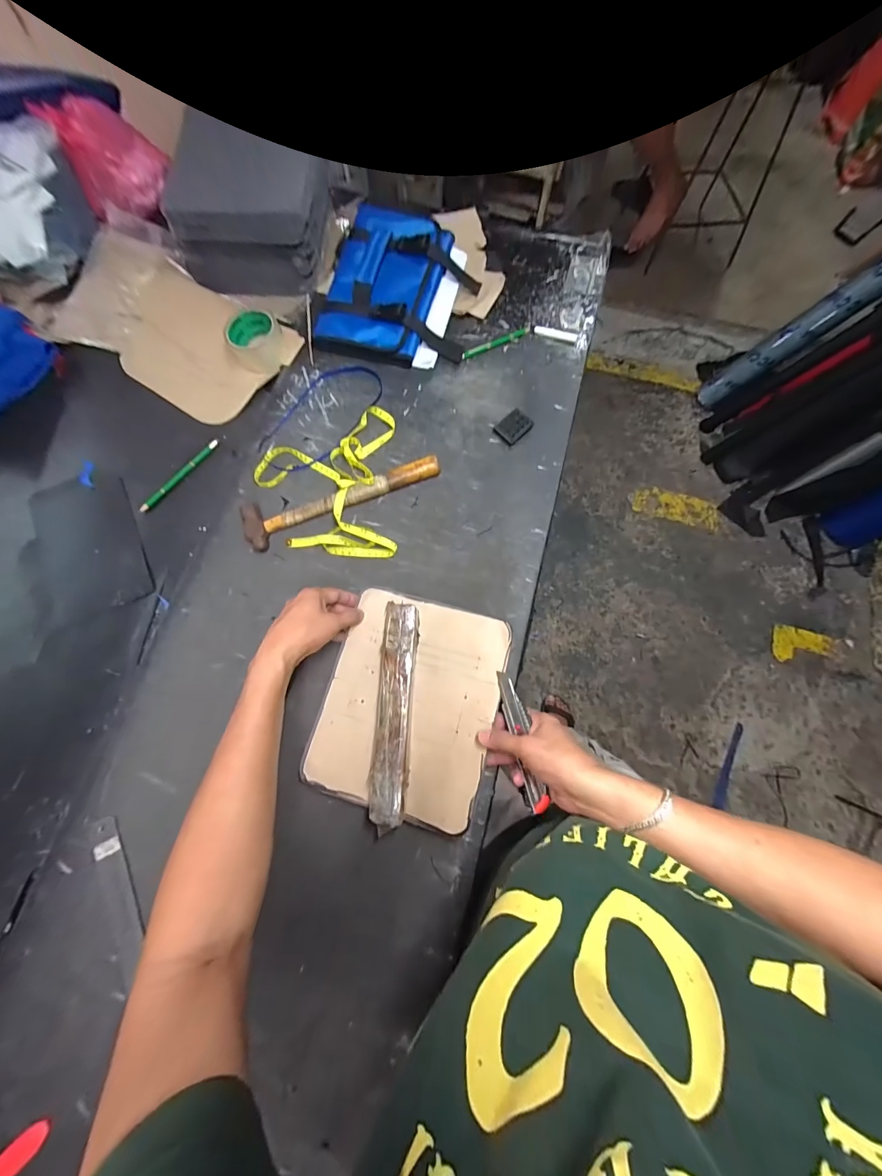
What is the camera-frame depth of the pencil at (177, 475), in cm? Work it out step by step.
Edge pixels: (140, 512), (218, 440)
Actual span parallel to the image plane ~ 17.1 cm
Apparent span = sqrt((218 - 140)**2 + (512 - 440)**2) = 106 px
Focal length ~ 380 px
Distance from the camera = focal length * actual span / apparent span = 380 * 17.1 / 106 = 61.3 cm
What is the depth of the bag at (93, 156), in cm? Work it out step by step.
Edge pixels: (70, 95), (150, 220)
Actual span parallel to the image plane ~ 29.4 cm
Apparent span = sqrt((150 - 70)**2 + (220 - 95)**2) = 148 px
Distance from the camera = focal length * actual span / apparent span = 380 * 29.4 / 148 = 75.5 cm
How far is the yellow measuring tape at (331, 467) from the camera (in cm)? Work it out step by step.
Edge pixels: (372, 404), (372, 559)
Actual span parallel to the image plane ~ 23.7 cm
Apparent span = 559 - 404 = 155 px
Distance from the camera = focal length * actual span / apparent span = 380 * 23.7 / 155 = 58.1 cm
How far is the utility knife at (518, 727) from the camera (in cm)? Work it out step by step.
Edge pixels: (504, 671), (540, 814)
Actual span parallel to the image plane ~ 17.6 cm
Apparent span = sqrt((540 - 504)**2 + (814 - 671)**2) = 147 px
Distance from the camera = focal length * actual span / apparent span = 380 * 17.6 / 147 = 45.5 cm
